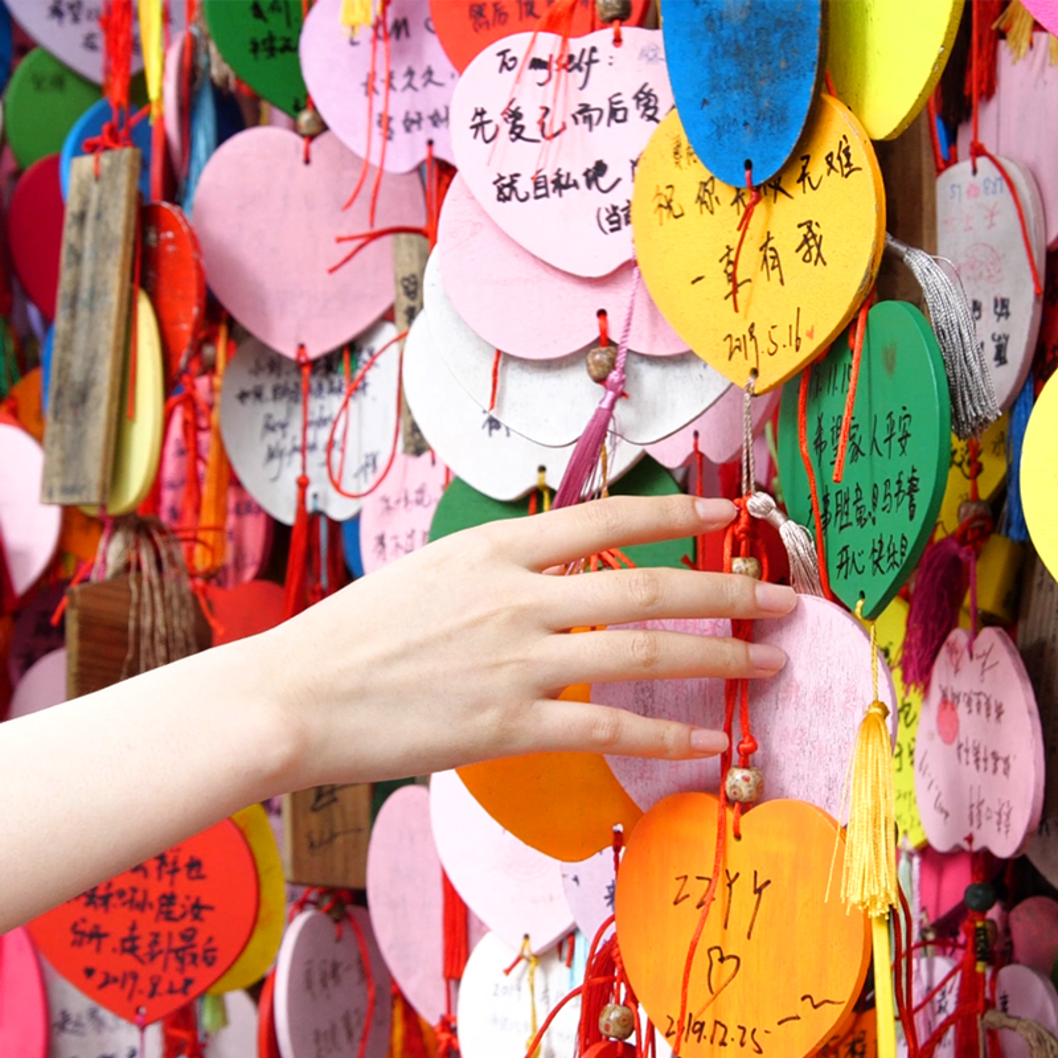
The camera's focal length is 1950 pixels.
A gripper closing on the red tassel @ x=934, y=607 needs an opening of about 0.7 inches.
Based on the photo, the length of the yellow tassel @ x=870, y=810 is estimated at 3.8 inches.
